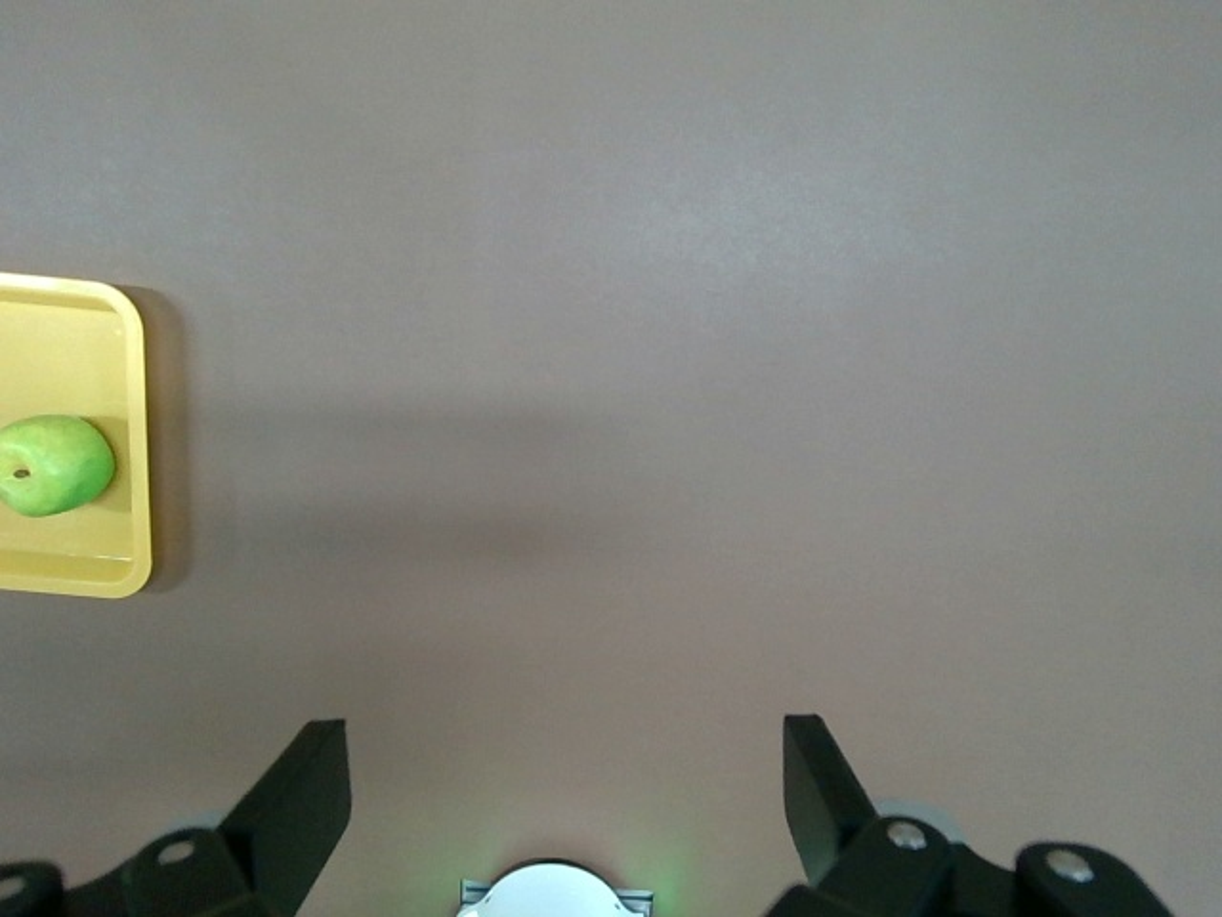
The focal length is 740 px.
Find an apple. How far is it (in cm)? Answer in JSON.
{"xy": [58, 463], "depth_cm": 56.3}
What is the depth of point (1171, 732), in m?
0.675
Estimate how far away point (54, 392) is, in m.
0.617
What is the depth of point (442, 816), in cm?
70.4
